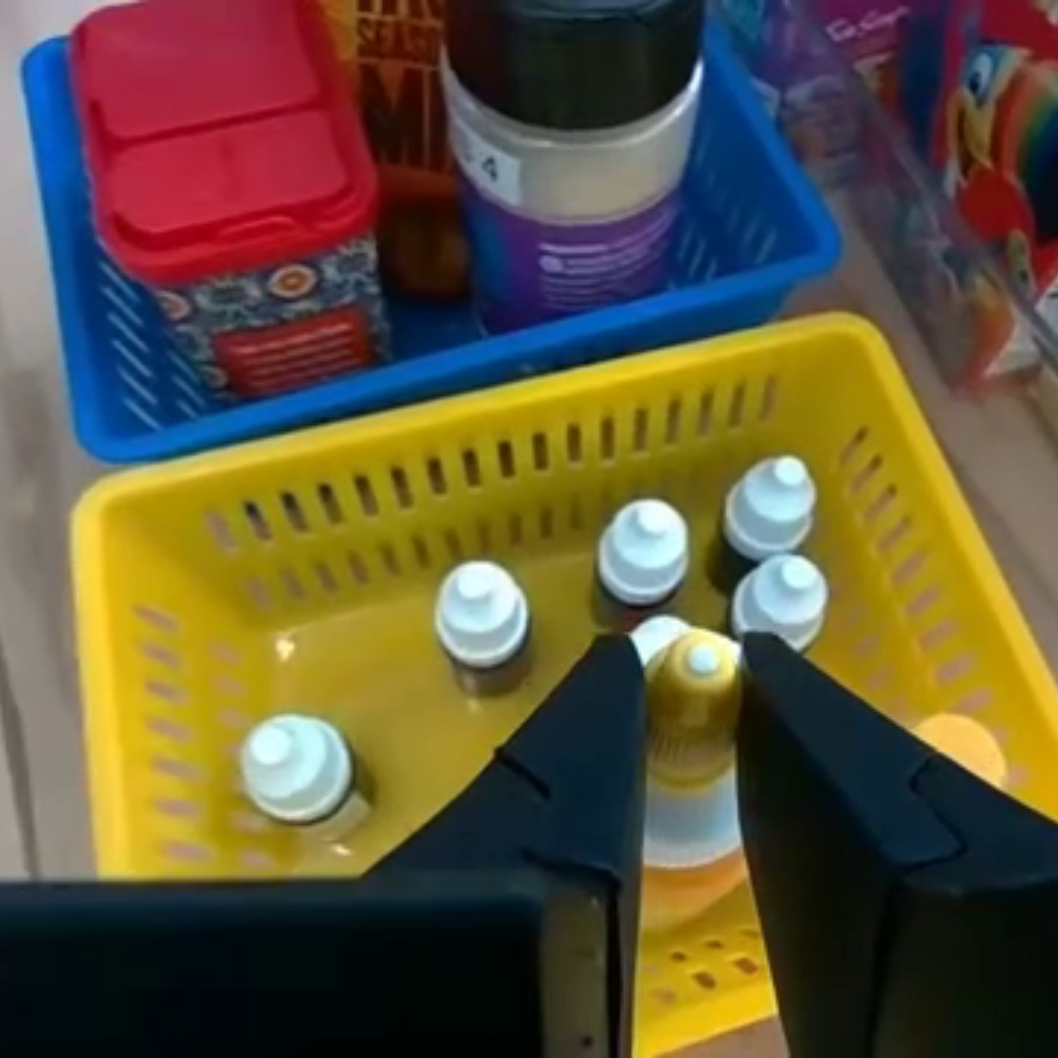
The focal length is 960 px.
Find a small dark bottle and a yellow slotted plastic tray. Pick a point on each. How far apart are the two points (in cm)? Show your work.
Small dark bottle: at (480, 598), depth ~ 17.3 cm
Yellow slotted plastic tray: at (263, 553), depth ~ 19.0 cm
Difference in the image plane ~ 4.6 cm
Depth difference = 19.0 - 17.3 = 1.7 cm
Total distance = sqrt(difference in the image plane**2 + depth difference**2) = sqrt(4.6**2 + 1.7**2) = 4.9 cm
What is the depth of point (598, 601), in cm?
20.8
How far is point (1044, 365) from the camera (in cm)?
23.2
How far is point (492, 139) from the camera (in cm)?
16.6
